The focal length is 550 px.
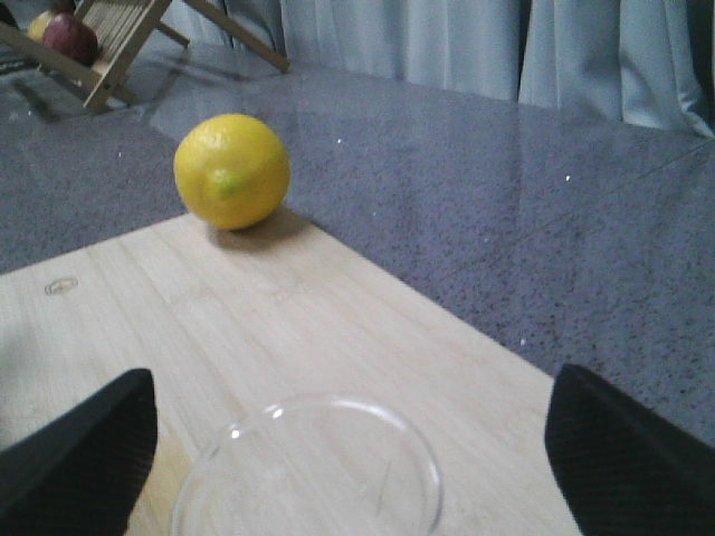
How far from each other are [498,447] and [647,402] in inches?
2.89

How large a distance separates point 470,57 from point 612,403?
57.8 centimetres

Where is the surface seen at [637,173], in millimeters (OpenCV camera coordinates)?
(199, -59, 397)

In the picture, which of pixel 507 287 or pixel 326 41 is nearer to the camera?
pixel 507 287

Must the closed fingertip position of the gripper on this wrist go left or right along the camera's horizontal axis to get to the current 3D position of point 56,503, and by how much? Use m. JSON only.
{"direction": "left", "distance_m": 0.044}

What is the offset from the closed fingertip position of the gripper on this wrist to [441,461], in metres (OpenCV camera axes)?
(0.025, 0.034, 0.058)

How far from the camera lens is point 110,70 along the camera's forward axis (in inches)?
27.76

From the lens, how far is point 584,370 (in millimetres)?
114

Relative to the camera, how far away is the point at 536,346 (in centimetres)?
24.5

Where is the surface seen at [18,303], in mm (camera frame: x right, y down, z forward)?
(-177, 24, 284)

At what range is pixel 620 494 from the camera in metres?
0.09

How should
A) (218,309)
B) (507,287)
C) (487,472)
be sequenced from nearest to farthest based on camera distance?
1. (487,472)
2. (218,309)
3. (507,287)

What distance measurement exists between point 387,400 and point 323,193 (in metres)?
0.24

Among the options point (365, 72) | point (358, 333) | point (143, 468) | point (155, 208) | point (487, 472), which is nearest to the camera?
point (143, 468)

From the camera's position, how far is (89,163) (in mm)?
545

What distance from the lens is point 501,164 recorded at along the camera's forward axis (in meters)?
0.44

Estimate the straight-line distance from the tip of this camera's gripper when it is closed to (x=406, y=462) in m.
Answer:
0.07

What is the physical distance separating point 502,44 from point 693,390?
17.89 inches

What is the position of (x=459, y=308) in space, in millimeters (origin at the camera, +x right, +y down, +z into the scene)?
(49, 27, 274)

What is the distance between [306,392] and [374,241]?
0.501 feet

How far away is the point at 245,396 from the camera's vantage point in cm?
21.2

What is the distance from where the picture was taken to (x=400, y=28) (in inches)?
27.96

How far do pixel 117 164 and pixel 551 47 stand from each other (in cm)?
43.0

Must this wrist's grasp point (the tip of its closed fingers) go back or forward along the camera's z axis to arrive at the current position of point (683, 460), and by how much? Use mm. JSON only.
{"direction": "back", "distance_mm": 38}

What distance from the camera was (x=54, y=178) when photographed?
51.7 cm

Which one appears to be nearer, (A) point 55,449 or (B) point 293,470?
(A) point 55,449

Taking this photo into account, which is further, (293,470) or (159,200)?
(159,200)
